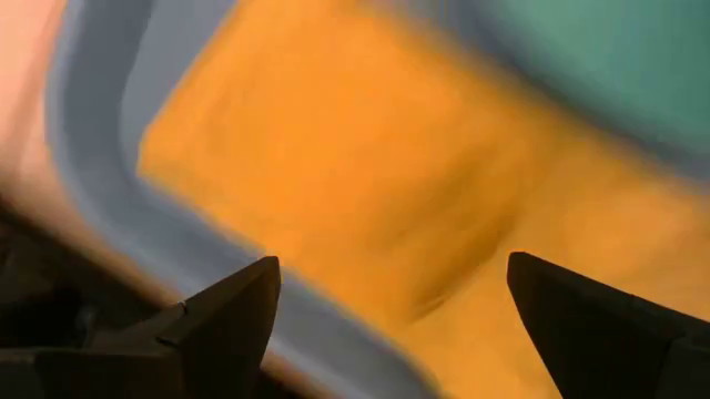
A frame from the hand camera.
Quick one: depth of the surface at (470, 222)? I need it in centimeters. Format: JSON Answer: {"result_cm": 14.5}
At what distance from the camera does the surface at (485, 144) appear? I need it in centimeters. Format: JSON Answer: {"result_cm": 13.8}
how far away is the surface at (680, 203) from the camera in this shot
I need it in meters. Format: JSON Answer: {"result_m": 0.132}
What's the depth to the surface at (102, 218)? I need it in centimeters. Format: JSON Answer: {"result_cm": 18.4}
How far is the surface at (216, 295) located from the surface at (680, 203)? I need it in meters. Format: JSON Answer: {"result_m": 0.161}
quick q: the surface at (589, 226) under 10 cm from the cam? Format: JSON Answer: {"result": false}
